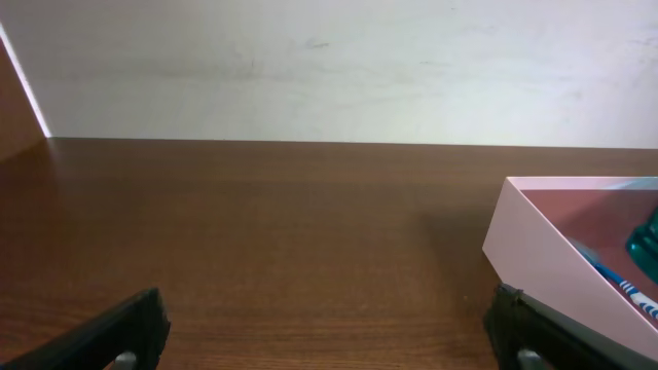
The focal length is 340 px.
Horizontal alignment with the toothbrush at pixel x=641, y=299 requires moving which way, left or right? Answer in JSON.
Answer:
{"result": "right"}
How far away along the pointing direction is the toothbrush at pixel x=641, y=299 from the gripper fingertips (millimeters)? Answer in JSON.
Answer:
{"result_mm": 151}
